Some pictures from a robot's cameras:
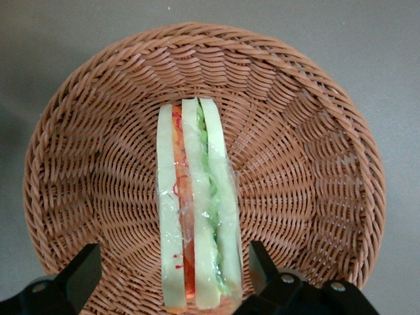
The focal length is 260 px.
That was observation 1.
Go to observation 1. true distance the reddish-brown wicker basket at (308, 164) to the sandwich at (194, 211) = 12.7 centimeters
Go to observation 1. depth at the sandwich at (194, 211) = 15.7 centimeters
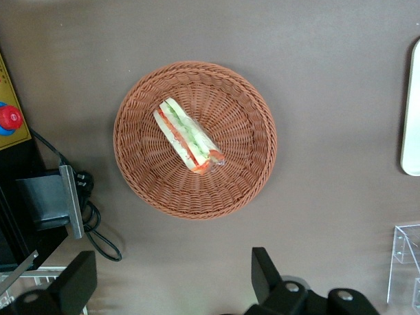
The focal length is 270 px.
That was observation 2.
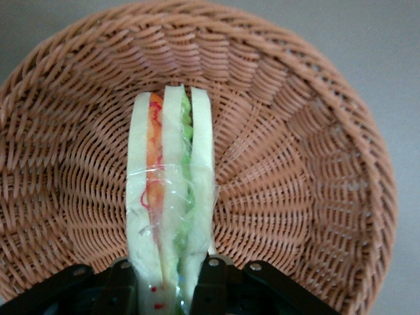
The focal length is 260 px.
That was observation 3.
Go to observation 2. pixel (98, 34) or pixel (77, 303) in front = Pixel (77, 303)
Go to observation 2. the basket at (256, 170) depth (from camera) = 50.8 centimeters
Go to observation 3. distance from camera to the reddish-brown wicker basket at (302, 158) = 20.1 centimeters
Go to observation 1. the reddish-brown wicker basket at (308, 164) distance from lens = 23.2 centimeters
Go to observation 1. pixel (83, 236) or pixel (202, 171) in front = Pixel (202, 171)
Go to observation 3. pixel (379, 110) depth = 20.2 centimeters
